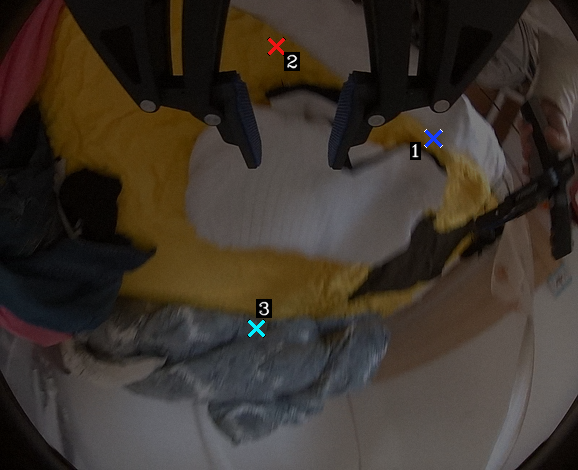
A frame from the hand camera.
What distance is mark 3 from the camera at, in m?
0.555m

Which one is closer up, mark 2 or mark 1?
mark 2

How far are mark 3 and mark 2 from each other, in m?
0.611m

